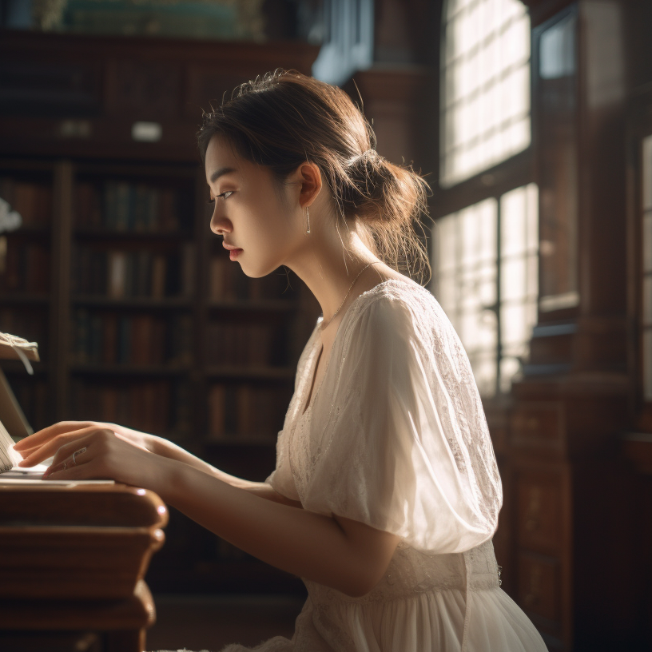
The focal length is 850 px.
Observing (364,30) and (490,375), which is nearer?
(490,375)

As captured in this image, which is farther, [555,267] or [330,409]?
[555,267]

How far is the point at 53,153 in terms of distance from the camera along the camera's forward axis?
4.95 m

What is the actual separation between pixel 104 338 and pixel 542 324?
2.74m

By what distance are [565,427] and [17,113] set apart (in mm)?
3844

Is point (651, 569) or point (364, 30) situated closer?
point (651, 569)

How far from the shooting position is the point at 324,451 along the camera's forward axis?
3.24 feet

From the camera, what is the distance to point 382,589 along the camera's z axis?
106 cm

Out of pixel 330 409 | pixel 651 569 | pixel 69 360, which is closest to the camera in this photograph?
pixel 330 409

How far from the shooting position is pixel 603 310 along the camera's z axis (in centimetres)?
318

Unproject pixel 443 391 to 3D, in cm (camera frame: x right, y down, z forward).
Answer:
(14, 8, 103)

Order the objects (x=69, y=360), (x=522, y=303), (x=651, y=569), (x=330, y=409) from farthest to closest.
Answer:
1. (x=69, y=360)
2. (x=522, y=303)
3. (x=651, y=569)
4. (x=330, y=409)

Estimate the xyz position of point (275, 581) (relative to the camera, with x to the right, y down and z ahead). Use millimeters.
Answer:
(-292, 1468, 4948)

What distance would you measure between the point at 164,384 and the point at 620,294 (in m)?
2.89

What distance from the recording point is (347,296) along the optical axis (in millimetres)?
1229

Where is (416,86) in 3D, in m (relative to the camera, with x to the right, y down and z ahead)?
(0.54, -1.42, 5.01)

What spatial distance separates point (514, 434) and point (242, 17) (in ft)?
12.4

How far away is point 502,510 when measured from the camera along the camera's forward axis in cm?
352

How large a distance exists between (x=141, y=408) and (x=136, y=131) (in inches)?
65.5

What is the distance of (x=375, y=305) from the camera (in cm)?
103

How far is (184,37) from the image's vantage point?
5135 millimetres

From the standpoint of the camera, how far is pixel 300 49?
16.9 feet

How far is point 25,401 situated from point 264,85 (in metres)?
4.07
